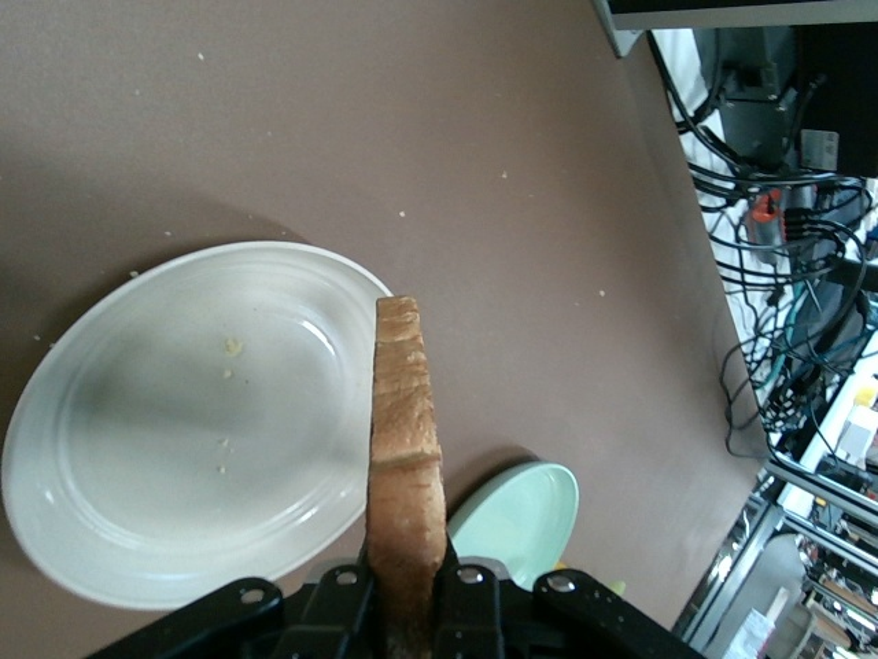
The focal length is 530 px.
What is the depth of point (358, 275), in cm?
27.5
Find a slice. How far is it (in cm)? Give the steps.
Position in the image: (406, 497)
Edge pixels: (369, 477), (441, 477)
Span in the image = 441 - 369 = 72 px
Real span: about 1.6 cm
Depth = focal length * real span / span in the image = 530 * 1.6 / 72 = 11.8 cm
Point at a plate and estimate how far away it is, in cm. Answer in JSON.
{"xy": [187, 449], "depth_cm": 26.0}
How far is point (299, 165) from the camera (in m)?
0.255
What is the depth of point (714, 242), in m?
0.593
